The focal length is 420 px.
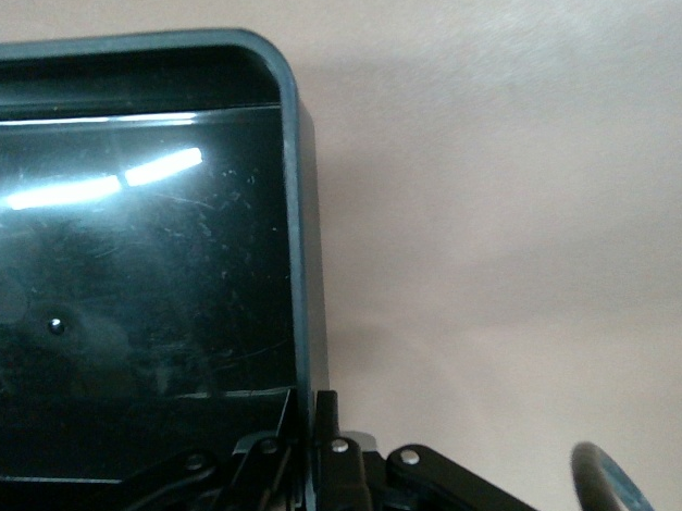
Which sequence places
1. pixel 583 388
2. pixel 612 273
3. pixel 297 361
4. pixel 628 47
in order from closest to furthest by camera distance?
pixel 297 361, pixel 628 47, pixel 612 273, pixel 583 388

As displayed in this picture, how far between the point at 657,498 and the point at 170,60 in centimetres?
35.1

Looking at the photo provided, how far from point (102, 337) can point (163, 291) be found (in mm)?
47

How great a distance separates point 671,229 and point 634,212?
0.02m

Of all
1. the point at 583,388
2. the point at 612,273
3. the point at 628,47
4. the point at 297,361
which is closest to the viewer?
the point at 297,361

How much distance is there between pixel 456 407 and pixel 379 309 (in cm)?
7.9

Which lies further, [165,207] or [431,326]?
[431,326]

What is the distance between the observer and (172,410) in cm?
23.1

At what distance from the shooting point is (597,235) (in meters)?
0.21

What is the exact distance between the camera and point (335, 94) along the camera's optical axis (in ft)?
0.65

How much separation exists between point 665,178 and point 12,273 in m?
0.34

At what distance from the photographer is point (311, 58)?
0.630ft

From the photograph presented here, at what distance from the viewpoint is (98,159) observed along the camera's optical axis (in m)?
0.20

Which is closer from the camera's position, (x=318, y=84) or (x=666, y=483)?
(x=318, y=84)

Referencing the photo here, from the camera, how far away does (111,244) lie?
0.694 feet

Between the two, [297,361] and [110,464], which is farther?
[110,464]

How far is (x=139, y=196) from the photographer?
0.660ft

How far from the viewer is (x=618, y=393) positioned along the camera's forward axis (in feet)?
0.79

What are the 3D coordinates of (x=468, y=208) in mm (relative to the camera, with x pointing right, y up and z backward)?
(64, 24, -211)

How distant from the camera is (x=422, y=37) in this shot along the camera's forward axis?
0.19 metres

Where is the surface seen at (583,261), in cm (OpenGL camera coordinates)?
(12.6, -0.3, -21.6)

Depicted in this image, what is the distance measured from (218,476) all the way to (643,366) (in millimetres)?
238

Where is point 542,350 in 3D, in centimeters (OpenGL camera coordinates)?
(11.3, -5.3, -23.4)
